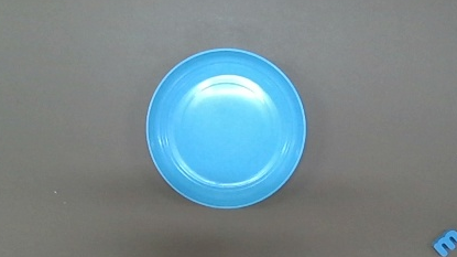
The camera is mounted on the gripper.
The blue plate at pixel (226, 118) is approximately 19.6 centimetres in width.
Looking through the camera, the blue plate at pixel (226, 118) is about 54.3 centimetres away.
